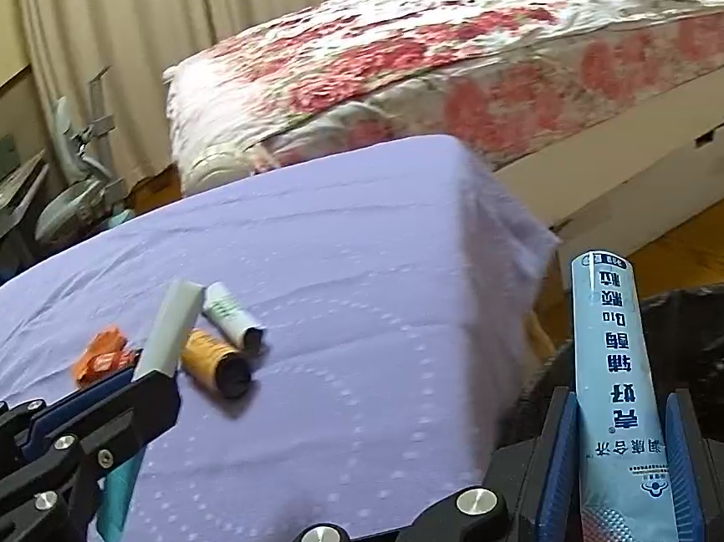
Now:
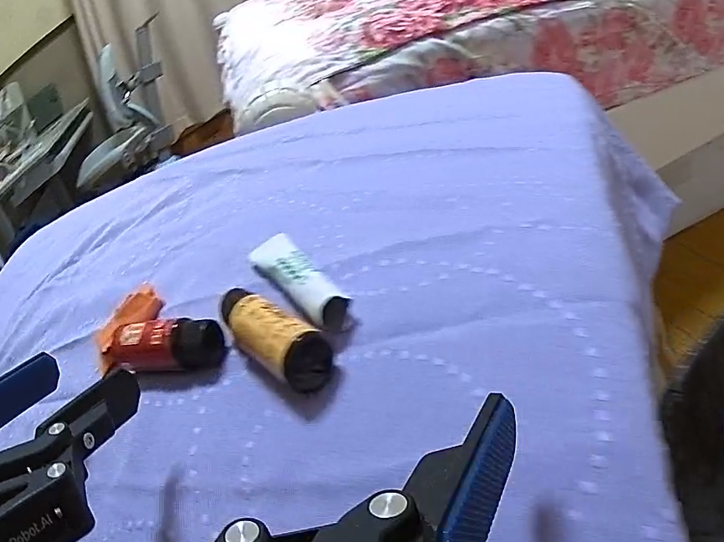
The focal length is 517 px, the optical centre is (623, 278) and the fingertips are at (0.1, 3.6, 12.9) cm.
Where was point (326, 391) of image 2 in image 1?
[245, 398]
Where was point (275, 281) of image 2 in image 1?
[211, 319]
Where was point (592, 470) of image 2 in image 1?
[413, 443]
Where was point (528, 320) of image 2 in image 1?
[386, 340]
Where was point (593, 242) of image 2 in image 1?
[443, 280]
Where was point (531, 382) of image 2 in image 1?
[381, 385]
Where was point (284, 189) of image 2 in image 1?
[222, 246]
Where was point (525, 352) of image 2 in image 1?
[380, 364]
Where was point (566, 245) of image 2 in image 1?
[422, 282]
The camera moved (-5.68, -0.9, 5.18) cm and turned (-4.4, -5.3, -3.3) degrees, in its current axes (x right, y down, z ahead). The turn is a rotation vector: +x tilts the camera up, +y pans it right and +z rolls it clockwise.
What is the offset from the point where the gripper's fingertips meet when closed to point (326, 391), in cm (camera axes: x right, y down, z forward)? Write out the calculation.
In image 1: (245, 398)
Lens distortion: too large to triangulate
Depth ≈ 16.0 cm
Right of the camera ≈ -10.7 cm
Down from the camera ≈ 4.1 cm
From the fingertips = (right, down, depth) − fingertips = (-10.7, 4.1, 16.0) − (0.1, 3.6, 12.9) = (-10.8, 0.5, 3.1) cm
Between the fingers? no
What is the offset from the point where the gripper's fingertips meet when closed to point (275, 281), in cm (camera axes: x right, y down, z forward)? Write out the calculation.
In image 1: (211, 319)
Lens distortion: too large to triangulate
Depth ≈ 19.8 cm
Right of the camera ≈ -16.0 cm
Down from the camera ≈ 0.2 cm
From the fingertips = (right, down, depth) − fingertips = (-16.0, 0.2, 19.8) − (0.1, 3.6, 12.9) = (-16.1, -3.4, 6.9) cm
Between the fingers? no
